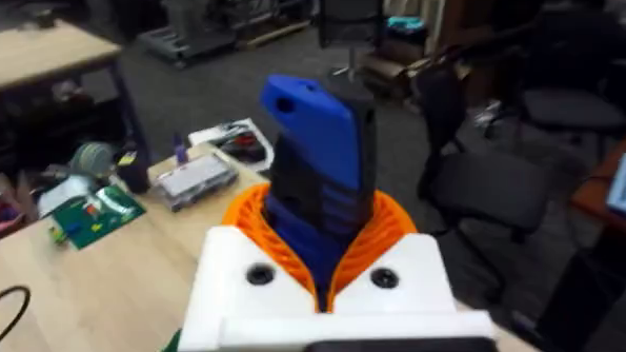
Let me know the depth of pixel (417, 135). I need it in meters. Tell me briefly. 2.69 meters from the camera.
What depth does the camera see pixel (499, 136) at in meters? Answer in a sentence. I'd estimate 2.77 meters.
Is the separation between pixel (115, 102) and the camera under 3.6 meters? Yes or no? Yes
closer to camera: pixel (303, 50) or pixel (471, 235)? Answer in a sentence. Pretty sure it's pixel (471, 235).
